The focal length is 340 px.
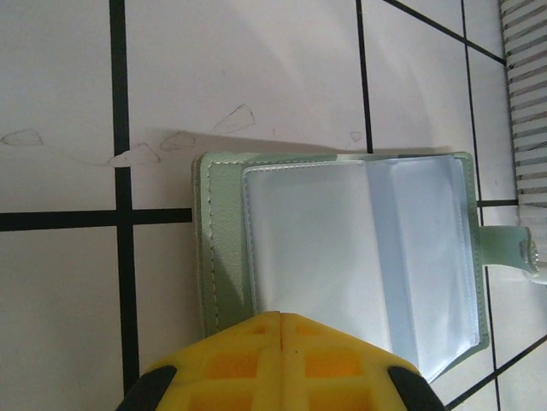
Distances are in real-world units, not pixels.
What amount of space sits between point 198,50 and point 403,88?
106 mm

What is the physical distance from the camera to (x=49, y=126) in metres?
0.08

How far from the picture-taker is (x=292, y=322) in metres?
0.08

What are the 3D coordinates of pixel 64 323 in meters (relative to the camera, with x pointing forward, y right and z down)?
(0.077, -0.048, 0.027)

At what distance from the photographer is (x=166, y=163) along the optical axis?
93 mm

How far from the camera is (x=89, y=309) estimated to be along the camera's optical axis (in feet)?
0.26

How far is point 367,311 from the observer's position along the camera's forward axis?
0.12 meters

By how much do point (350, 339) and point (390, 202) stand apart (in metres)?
0.07

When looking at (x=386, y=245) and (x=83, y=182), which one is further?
(x=386, y=245)

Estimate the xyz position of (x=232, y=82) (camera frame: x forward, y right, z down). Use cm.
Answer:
(10.7, -1.3, -4.0)

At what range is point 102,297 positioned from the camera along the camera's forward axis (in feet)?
0.27

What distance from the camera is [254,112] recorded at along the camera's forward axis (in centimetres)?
11.2

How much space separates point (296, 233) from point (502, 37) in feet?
0.80

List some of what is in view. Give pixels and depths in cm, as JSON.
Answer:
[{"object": "card holder", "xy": [358, 257], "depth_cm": 11.6}]

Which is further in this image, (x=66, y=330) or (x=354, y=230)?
(x=354, y=230)

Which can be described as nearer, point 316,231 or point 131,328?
point 131,328

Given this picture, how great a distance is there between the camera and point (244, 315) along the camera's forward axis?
93 millimetres

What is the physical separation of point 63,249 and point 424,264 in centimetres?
13.0
